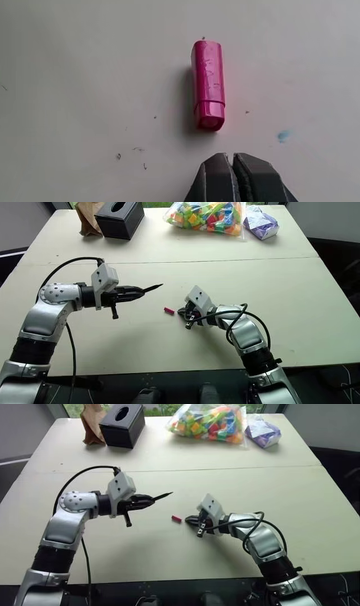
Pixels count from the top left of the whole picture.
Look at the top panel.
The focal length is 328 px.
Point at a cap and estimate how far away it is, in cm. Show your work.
Location: (207, 82)
Opposite edges: (206, 40), (210, 130)
Span in the image = √((210 - 206)² + (130 - 40)²) = 90 px
Actual span ≈ 3.2 cm
Distance from the camera = focal length · actual span / span in the image = 328 · 3.2 / 90 = 11.7 cm
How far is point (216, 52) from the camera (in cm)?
11.4
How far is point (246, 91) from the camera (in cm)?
12.2
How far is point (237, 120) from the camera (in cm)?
11.7
